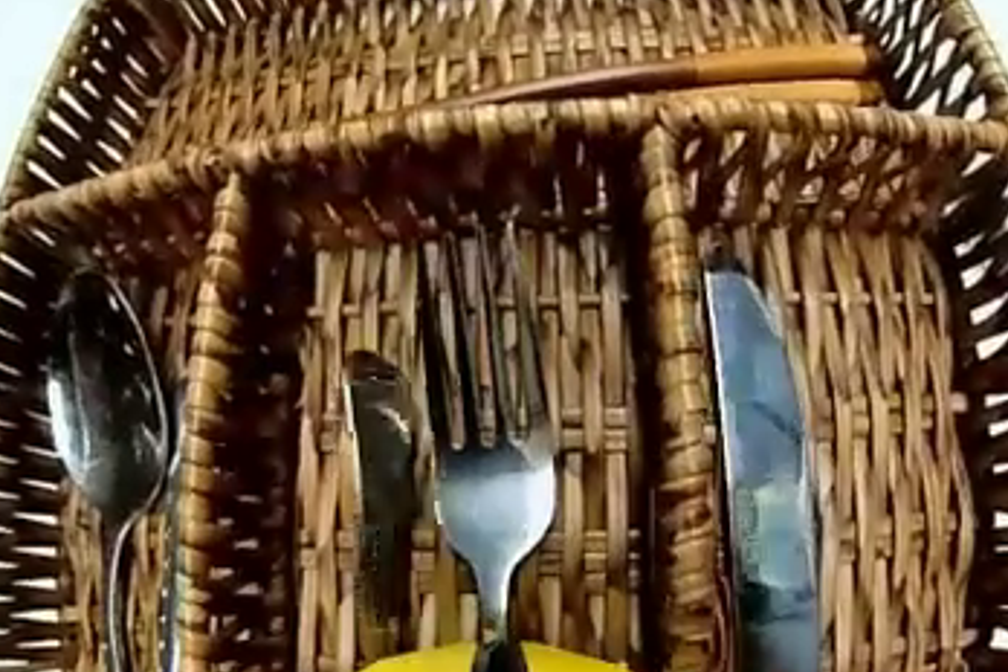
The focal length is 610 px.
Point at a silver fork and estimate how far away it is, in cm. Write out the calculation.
Location: (499, 482)
Edge pixels: (436, 440), (548, 428)
Size in the image = √((548 - 436)² + (440 - 428)²) = 113 px
Real size ≈ 2.3 cm
Depth = focal length × real size / size in the image = 610 × 2.3 / 113 = 12.4 cm
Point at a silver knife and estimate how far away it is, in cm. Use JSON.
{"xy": [763, 421], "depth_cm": 12.1}
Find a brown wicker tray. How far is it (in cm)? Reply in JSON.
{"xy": [905, 236], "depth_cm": 12.9}
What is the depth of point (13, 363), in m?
0.127
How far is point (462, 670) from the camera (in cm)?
9.1
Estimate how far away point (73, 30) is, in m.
0.138
